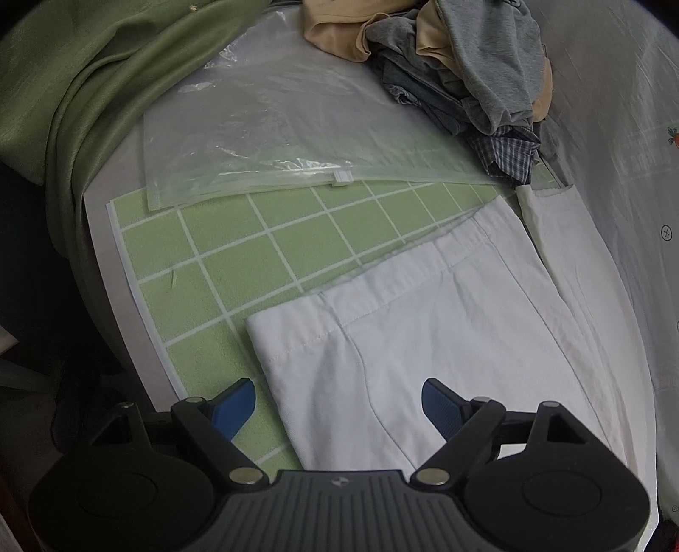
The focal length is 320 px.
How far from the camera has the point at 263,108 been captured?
219mm

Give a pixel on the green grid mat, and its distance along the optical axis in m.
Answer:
[221,263], 0.170 m

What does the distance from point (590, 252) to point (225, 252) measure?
569mm

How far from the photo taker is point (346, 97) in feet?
0.879

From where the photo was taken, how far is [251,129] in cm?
20.7

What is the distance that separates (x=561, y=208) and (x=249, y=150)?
486 millimetres

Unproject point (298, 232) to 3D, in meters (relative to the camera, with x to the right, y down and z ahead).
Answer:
(-0.026, -0.047, 0.198)

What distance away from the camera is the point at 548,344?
0.277 m

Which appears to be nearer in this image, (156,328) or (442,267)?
(156,328)

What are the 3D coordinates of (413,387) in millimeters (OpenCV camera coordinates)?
(47, 51, 193)

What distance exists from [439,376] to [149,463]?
18.7 cm

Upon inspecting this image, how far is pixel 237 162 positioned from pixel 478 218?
0.226 m

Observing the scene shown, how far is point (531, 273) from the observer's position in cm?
29.8

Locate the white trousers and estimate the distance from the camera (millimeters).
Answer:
(424,339), 210 millimeters

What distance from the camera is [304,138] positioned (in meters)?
0.225

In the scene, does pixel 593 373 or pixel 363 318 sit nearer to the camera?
pixel 363 318

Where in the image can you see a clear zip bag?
(271, 127)

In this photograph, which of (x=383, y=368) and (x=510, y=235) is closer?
(x=383, y=368)

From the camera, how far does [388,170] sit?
25.2cm

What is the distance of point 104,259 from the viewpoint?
0.463 feet
